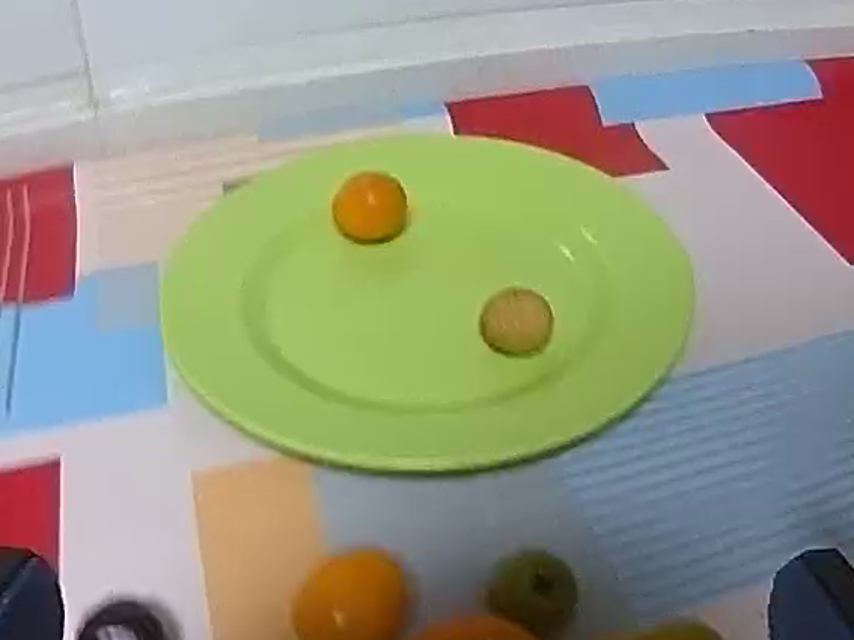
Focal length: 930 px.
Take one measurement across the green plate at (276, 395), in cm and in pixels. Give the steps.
True span ≈ 21.4 cm
Opposite edges: (160, 303), (693, 303)
Apparent span = 693 − 160 = 533 px
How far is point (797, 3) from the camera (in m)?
0.54
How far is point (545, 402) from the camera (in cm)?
32.2
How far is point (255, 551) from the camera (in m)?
0.29
